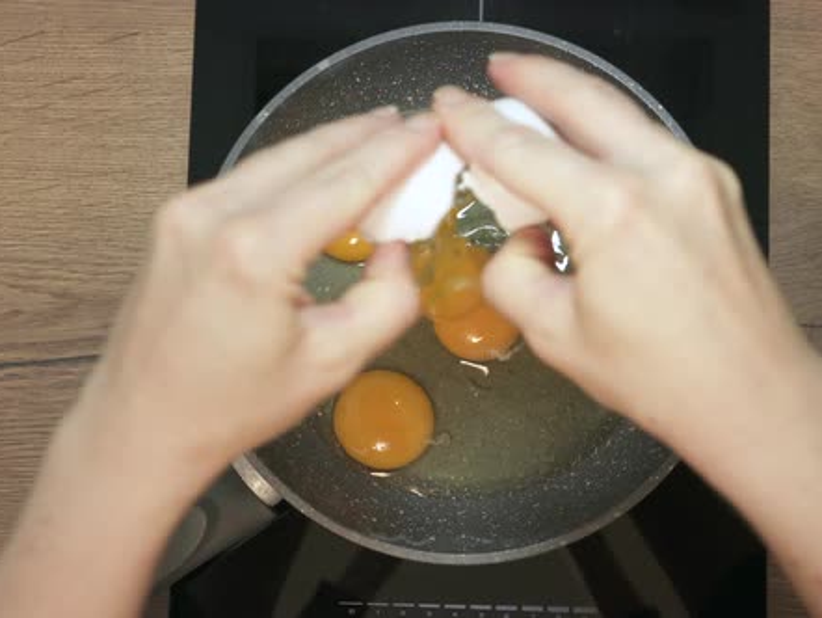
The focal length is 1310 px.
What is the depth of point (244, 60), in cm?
66.5
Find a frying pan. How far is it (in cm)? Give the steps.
Pixel: (484, 414)
Endpoints: (395, 30), (488, 559)
Size in pixels = sqrt((488 - 395)^2 + (559 - 30)^2) = 537 px
Physical size: about 25.0 cm
Distance from the camera = focal length * physical size / size in pixels = 1310 * 25.0 / 537 = 61.0 cm
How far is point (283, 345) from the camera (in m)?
0.446
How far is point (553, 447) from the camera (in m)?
0.616
